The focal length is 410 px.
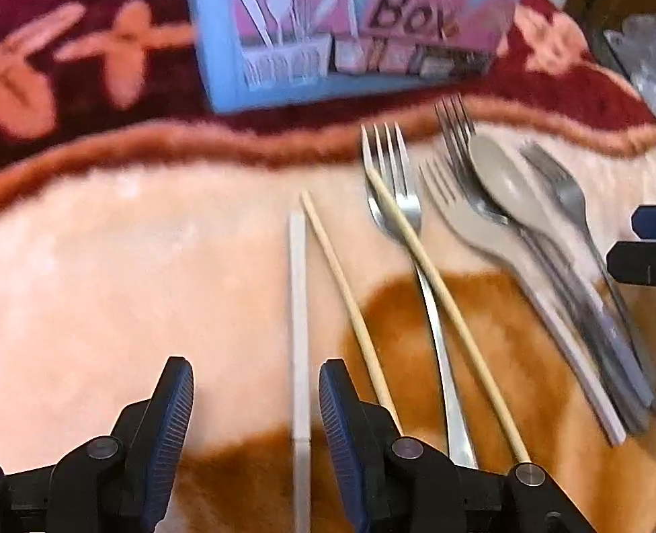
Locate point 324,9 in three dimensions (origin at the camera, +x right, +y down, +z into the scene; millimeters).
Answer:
(2, -113, 158)

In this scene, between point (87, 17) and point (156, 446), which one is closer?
point (156, 446)

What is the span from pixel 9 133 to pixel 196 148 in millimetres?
120

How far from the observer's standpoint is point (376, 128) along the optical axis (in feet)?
0.609

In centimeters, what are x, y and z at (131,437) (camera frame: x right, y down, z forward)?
(-4.2, 3.8, 7.8)

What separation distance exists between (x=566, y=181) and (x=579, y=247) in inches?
1.50

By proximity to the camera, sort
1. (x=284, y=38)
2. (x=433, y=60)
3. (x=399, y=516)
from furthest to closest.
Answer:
(x=433, y=60) > (x=284, y=38) > (x=399, y=516)

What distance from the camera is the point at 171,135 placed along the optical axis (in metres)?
0.184

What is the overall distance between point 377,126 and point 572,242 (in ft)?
0.397

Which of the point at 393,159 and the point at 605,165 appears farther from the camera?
the point at 605,165

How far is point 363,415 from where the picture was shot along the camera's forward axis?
3.69 inches

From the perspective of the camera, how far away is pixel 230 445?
13.5cm

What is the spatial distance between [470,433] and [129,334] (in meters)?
0.139

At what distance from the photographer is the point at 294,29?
6.47 inches

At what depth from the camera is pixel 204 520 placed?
12.3cm

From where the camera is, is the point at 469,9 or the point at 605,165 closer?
the point at 469,9

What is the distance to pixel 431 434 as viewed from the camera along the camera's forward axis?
147 mm

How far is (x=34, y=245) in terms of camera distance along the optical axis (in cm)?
15.0

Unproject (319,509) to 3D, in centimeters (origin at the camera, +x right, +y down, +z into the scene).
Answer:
(0.0, 8.6, 13.0)

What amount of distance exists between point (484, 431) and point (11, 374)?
0.633 feet

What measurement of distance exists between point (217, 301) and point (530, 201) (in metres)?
0.156

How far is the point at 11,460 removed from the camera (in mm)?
114

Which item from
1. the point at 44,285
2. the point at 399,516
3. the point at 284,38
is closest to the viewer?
the point at 399,516
